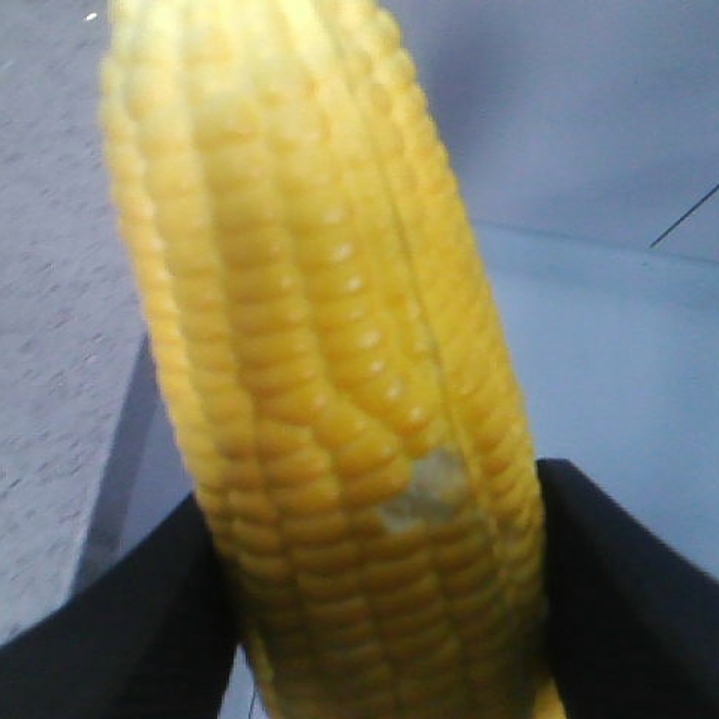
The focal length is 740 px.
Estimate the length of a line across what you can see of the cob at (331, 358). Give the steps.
True span ≈ 4.4 cm
Opposite edges: (168, 406), (496, 311)
Span in pixels = √((496 - 168)² + (406 - 311)²) = 341 px
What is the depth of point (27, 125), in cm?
31.3
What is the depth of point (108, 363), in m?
0.290
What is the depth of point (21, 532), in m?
0.273
